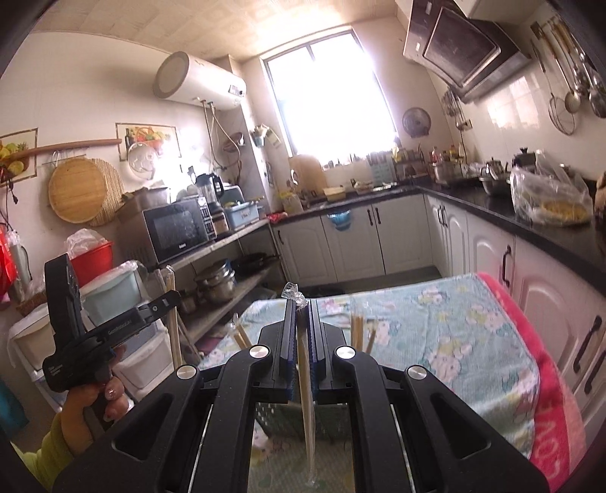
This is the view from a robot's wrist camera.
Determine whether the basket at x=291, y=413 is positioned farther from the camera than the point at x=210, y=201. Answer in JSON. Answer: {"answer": false}
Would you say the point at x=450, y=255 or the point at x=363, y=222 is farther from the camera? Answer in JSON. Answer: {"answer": "point at x=363, y=222"}
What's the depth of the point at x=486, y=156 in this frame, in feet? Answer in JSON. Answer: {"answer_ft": 3.9}
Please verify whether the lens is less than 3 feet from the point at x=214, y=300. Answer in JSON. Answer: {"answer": false}
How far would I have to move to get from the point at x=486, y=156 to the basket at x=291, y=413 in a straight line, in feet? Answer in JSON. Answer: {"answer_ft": 6.1}
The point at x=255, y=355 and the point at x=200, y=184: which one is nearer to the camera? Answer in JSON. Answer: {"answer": "point at x=255, y=355"}
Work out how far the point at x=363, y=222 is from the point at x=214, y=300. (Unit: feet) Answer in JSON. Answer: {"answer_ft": 3.9}
